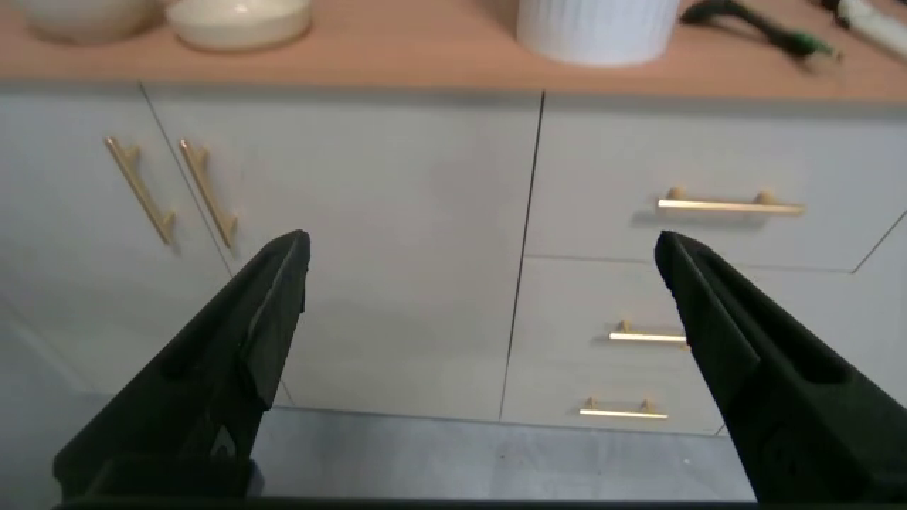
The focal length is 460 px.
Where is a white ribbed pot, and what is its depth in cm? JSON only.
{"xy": [595, 29], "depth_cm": 35.5}
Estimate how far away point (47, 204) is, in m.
0.52
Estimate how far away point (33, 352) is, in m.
0.74
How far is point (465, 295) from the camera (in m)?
0.58
